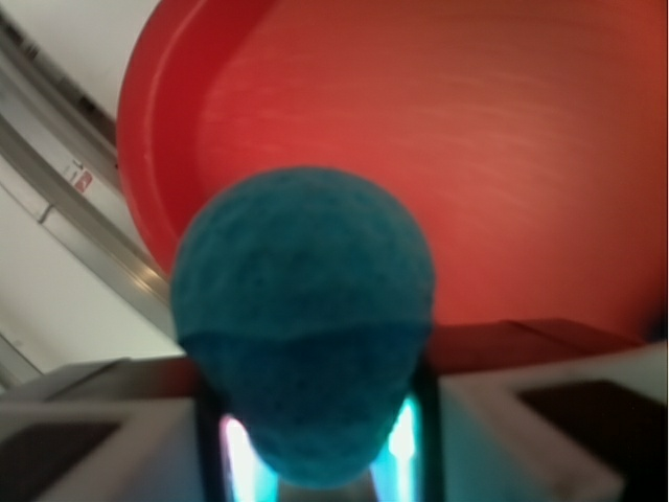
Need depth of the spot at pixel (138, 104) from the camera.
0.093 metres
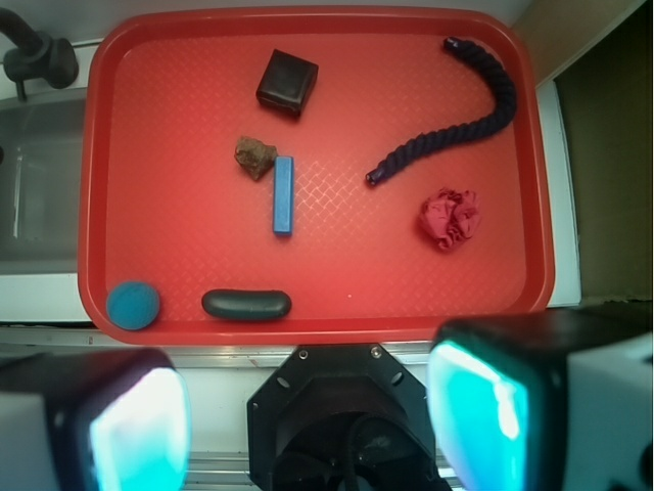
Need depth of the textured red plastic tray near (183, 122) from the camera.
0.316 metres
